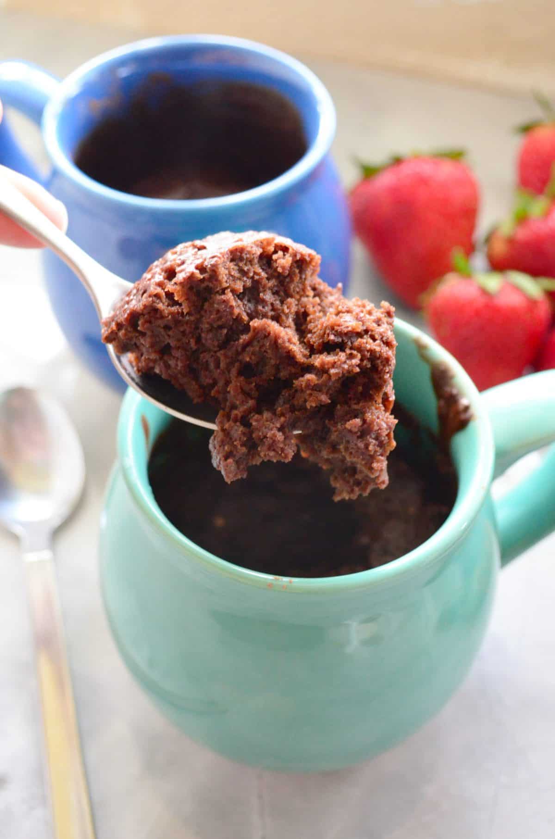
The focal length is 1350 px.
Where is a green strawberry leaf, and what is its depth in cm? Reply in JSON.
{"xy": [400, 158], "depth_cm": 42.4}
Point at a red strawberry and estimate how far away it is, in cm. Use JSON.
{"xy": [416, 217], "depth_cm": 41.2}
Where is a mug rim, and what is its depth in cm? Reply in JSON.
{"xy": [345, 579], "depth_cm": 25.7}
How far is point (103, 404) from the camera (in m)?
0.39
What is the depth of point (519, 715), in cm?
32.5
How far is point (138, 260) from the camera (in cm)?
33.6
